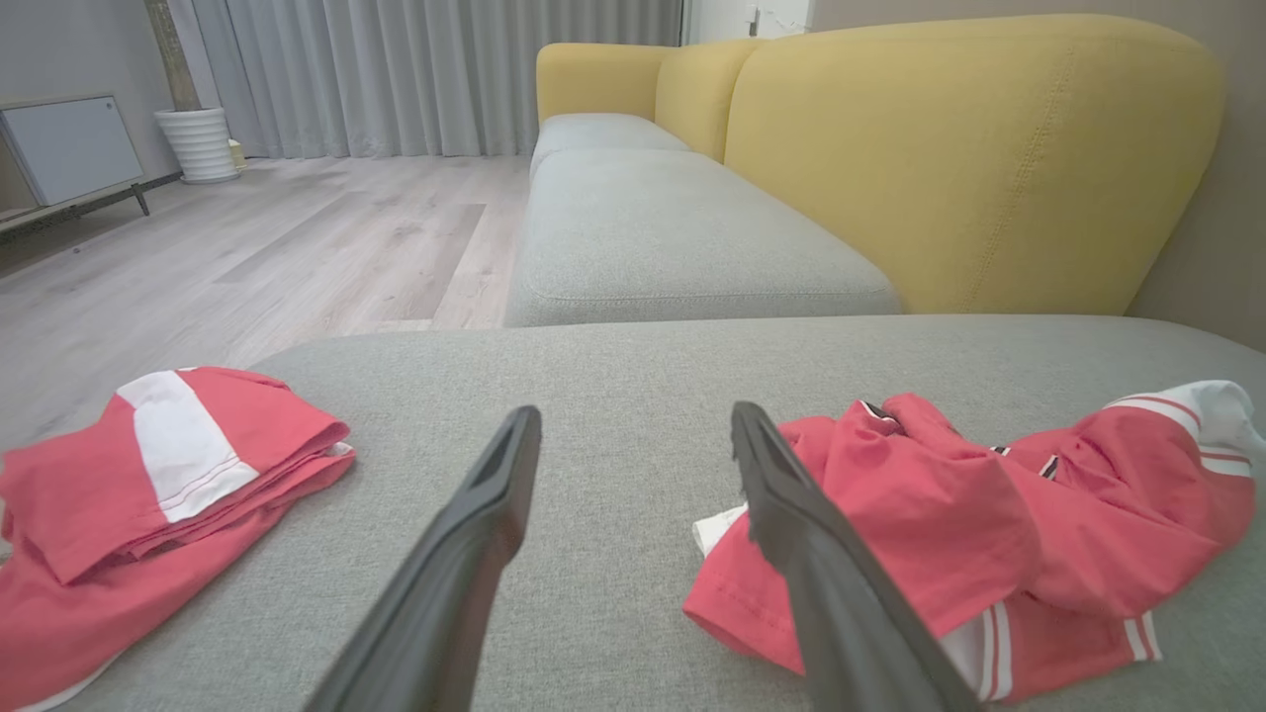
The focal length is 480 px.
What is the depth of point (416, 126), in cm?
330.7
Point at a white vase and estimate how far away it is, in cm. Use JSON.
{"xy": [195, 130], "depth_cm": 247.8}
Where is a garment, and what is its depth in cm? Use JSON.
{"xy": [1035, 537], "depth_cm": 17.3}
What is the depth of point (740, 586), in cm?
19.2
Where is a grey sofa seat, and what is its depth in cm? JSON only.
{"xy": [595, 646], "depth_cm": 20.7}
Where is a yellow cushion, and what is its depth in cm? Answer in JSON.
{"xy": [986, 144], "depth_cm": 59.4}
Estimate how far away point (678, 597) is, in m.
0.225
